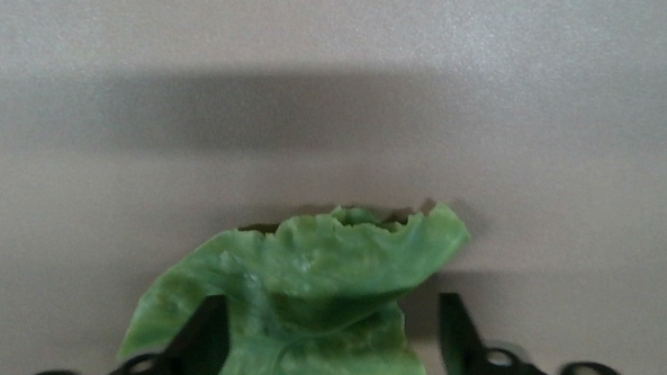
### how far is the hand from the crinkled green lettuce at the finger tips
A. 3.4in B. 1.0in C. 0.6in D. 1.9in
B.

